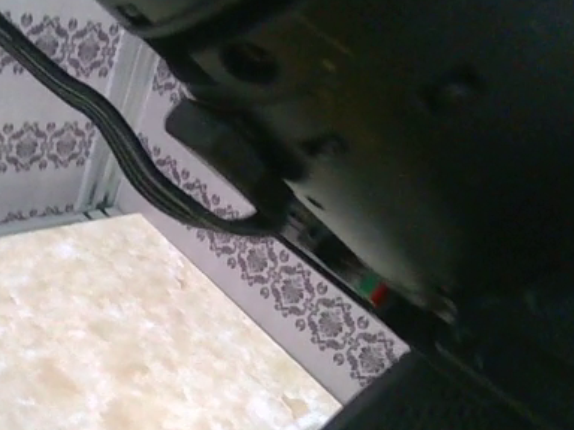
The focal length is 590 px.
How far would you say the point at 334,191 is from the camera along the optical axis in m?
0.078

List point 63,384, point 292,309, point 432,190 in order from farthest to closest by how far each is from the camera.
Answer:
point 292,309
point 63,384
point 432,190

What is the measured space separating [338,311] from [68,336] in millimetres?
292

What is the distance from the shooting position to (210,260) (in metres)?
0.757

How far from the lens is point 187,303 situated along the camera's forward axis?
70.1 cm

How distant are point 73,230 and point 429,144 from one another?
723 millimetres

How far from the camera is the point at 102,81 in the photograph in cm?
75.6

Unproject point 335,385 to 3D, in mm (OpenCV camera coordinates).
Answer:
(55, 195, 665)

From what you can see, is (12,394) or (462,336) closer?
(462,336)

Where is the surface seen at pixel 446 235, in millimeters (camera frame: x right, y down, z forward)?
(21, 3, 81)

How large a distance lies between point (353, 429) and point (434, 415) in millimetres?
16

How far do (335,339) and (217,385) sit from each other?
14.4cm

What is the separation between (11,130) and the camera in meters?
0.692

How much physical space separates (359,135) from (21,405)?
1.675ft

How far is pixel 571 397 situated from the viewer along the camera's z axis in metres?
0.078

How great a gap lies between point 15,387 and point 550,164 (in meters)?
0.530

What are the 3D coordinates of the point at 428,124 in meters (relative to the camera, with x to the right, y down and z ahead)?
(0.015, -0.009, 0.065)

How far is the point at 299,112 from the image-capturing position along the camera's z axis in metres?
0.065

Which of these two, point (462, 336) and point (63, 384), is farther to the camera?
point (63, 384)

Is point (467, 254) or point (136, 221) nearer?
point (467, 254)

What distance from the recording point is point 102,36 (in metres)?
0.719

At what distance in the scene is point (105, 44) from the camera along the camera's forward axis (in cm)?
72.6

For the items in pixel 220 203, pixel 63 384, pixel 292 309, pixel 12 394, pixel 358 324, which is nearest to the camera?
pixel 12 394
